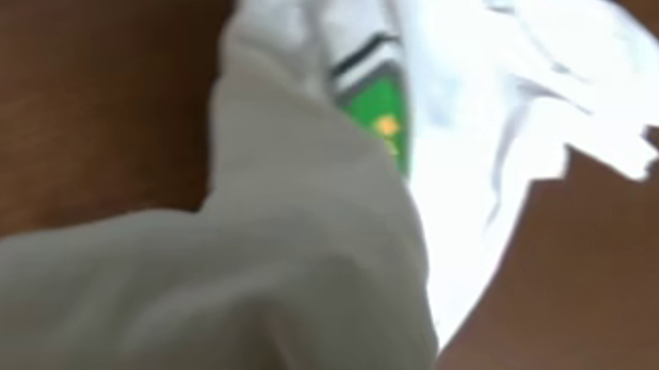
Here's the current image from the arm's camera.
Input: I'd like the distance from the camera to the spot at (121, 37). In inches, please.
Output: 14.8 inches
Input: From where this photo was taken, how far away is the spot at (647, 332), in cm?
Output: 36.1 centimeters
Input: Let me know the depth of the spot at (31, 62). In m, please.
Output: 0.370 meters
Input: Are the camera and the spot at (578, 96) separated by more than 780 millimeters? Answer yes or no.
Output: no
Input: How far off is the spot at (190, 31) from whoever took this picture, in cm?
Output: 37.8 centimeters
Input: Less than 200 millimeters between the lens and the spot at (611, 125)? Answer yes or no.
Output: no
